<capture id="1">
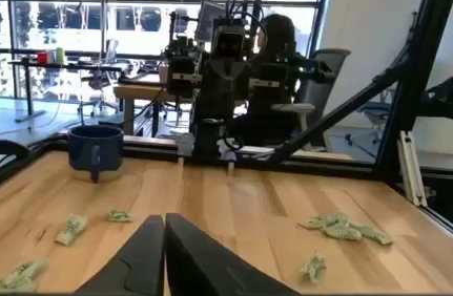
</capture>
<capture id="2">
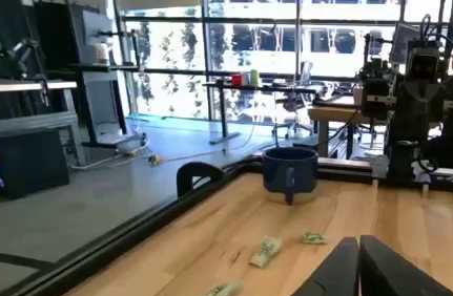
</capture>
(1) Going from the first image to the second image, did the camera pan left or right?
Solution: Left
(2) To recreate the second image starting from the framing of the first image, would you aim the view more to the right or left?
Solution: Left
